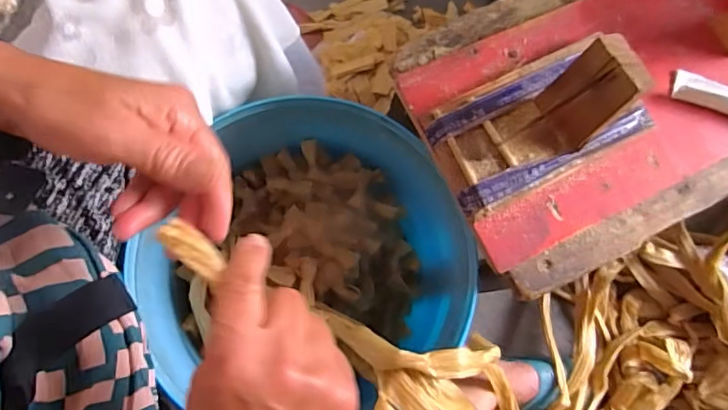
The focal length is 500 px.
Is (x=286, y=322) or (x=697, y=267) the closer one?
(x=286, y=322)

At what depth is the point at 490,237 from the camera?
1.201 ft

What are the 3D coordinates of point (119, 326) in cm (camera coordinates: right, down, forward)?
(-16.9, 8.4, 34.8)

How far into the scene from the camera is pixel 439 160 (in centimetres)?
36.8

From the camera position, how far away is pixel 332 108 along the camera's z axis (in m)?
0.468

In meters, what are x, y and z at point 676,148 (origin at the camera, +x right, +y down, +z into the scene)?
(0.247, -0.045, 0.398)

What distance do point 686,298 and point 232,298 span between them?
2.535 ft

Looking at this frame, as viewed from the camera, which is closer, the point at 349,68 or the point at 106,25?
the point at 106,25

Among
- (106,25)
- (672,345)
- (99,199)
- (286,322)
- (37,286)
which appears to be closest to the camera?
(286,322)

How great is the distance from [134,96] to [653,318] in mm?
808

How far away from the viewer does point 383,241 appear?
0.604m

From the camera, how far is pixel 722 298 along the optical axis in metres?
0.748

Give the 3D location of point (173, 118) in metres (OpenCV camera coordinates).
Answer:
(-0.099, -0.045, 0.263)

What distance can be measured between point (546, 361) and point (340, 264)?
0.398m

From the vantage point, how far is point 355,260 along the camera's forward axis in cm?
53.0

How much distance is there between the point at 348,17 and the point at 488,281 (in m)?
0.561

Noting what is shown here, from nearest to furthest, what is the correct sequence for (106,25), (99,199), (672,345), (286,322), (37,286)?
(286,322), (37,286), (106,25), (99,199), (672,345)

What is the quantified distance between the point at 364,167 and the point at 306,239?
115 millimetres

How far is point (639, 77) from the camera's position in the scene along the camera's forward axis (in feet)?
1.000

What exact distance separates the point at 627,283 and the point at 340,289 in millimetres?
523

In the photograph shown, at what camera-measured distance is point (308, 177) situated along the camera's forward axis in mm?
541

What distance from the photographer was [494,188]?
35.1cm

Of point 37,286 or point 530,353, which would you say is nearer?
point 37,286
